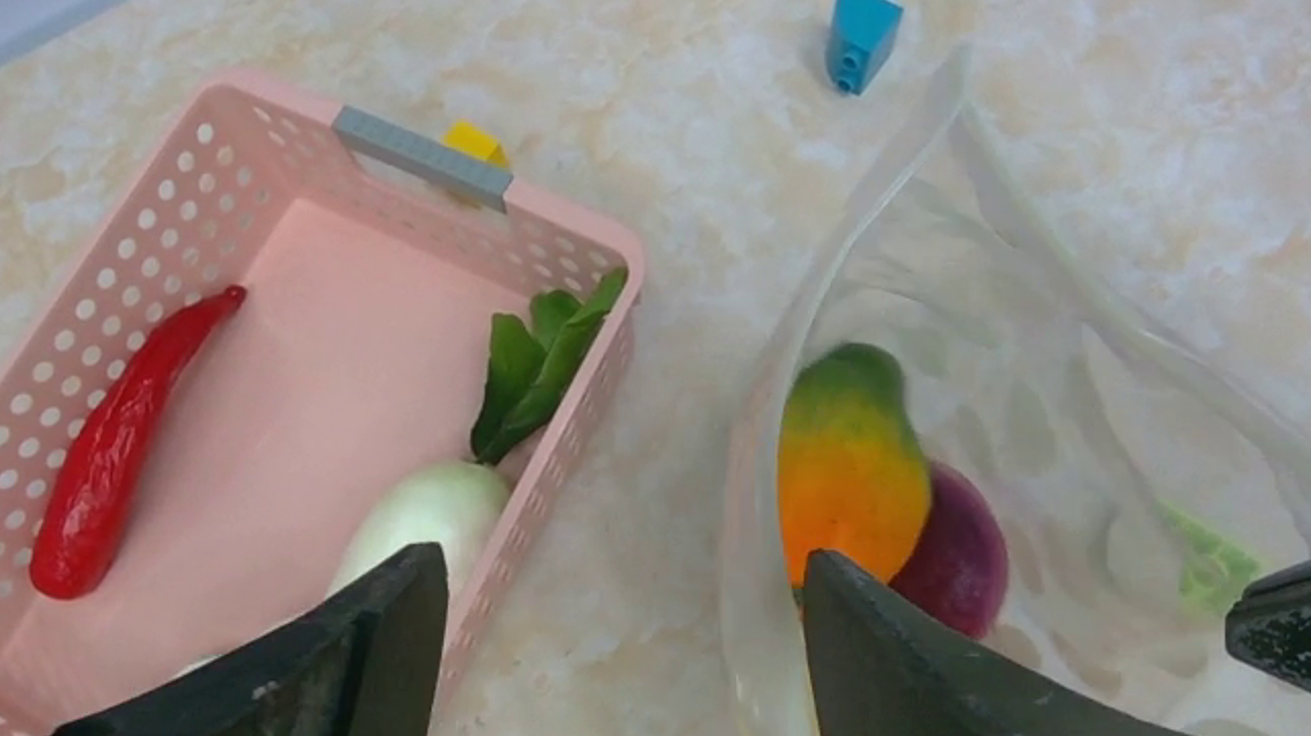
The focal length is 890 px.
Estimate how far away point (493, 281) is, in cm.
41.4
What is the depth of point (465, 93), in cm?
45.1
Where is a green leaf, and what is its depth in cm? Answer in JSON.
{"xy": [516, 354], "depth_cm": 38.0}
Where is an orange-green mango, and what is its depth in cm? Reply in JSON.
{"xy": [853, 469], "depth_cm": 26.5}
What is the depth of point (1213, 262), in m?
0.40
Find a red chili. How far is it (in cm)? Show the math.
Pixel: (76, 544)
Edge pixels: (47, 593), (191, 306)
Span in pixels = √((191 − 47)² + (593 − 306)²) = 321 px
Actual span ≈ 13.8 cm
Depth = focal length × actual span ÷ span in pixels = 890 × 13.8 ÷ 321 = 38.3 cm
